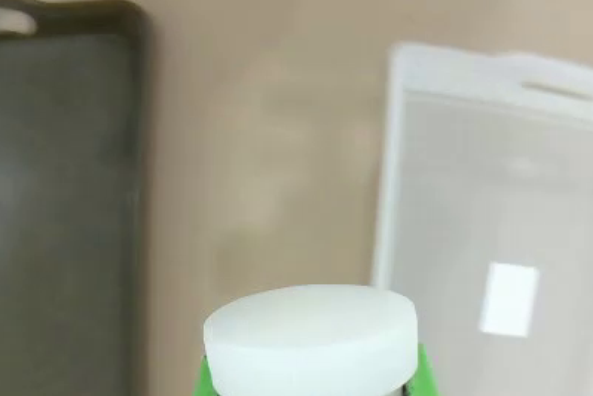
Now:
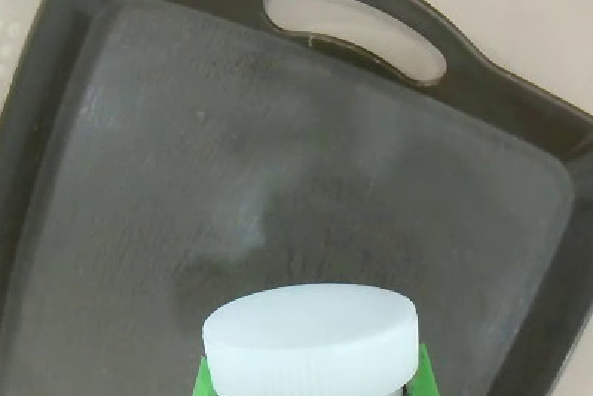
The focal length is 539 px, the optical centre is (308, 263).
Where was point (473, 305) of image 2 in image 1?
[89, 140]
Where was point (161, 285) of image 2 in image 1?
out of view
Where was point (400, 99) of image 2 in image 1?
[19, 45]
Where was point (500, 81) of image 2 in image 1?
[47, 8]
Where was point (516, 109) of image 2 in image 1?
[68, 18]
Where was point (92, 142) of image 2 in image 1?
out of view
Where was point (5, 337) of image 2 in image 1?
out of view
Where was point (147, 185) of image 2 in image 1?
out of view
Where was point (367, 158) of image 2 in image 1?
[11, 84]
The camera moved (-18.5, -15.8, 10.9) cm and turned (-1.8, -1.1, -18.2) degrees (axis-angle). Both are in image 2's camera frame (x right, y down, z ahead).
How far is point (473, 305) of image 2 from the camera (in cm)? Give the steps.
Match in image 1: (89, 140)
Lens distortion: too large to triangulate
Estimated depth ~ 23.9 cm
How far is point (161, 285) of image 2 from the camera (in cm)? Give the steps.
Match in image 1: out of view, so can't triangulate
Estimated depth ~ 25.0 cm
